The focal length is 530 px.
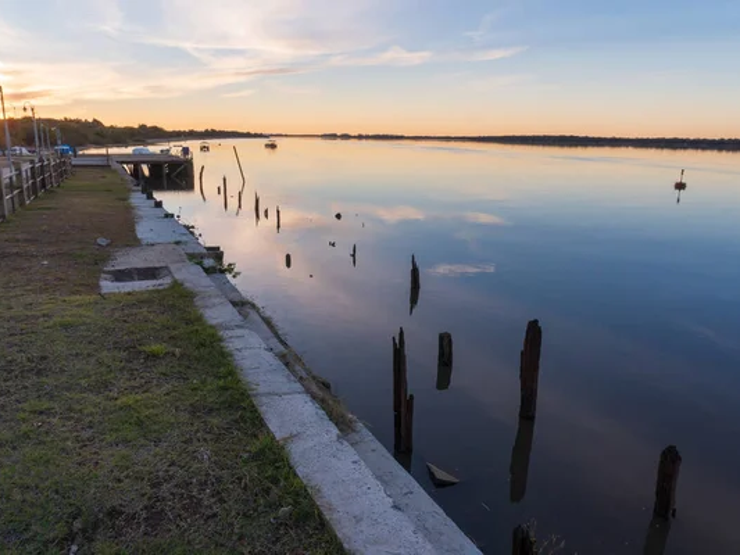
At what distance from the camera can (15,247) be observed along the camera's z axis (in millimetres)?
11677

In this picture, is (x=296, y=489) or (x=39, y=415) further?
(x=39, y=415)

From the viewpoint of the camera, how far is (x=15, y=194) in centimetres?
1720

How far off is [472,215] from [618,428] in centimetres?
3065

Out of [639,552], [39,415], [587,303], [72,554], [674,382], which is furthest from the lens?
[587,303]

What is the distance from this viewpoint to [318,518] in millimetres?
3540

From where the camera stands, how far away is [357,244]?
28695mm

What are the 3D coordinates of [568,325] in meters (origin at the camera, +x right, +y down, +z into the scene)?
(6.01, 1.45, 16.33)

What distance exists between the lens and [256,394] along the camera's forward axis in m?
5.19

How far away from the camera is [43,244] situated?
40.2 feet

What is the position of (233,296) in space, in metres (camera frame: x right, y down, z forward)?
(-2.71, 0.37, 10.51)

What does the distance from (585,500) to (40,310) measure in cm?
839

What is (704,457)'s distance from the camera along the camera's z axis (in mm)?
9607

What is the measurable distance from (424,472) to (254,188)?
5640cm

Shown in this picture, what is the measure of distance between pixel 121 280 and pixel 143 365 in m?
4.89

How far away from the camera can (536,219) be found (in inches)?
1516

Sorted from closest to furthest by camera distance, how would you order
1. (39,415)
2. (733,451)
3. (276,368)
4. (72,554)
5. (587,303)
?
1. (72,554)
2. (39,415)
3. (276,368)
4. (733,451)
5. (587,303)

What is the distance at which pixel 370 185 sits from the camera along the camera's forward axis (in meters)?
64.0

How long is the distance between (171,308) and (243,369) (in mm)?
2570

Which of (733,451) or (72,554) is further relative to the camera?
(733,451)

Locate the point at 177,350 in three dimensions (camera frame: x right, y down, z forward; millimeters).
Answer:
(-2223, 839, 6056)

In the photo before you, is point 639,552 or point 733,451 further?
point 733,451

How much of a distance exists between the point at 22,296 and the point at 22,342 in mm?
2303
